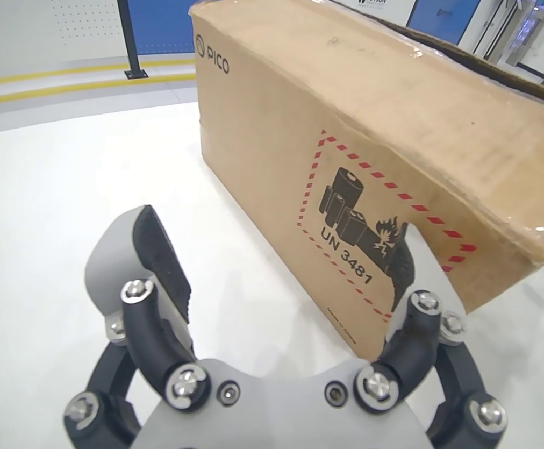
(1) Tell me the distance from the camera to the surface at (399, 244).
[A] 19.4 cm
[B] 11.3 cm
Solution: B
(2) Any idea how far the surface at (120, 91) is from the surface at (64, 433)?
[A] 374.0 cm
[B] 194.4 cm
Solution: B
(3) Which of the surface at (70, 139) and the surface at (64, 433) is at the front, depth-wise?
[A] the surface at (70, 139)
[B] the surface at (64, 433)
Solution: B
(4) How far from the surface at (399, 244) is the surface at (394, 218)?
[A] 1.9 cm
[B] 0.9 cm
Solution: A
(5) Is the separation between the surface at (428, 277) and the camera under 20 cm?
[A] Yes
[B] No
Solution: A
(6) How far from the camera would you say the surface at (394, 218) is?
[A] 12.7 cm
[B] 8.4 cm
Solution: A
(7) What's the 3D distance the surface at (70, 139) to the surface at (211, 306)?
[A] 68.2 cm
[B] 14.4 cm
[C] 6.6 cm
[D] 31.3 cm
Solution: D
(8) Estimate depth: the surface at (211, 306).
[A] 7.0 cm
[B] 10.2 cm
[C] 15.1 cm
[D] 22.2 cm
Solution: D
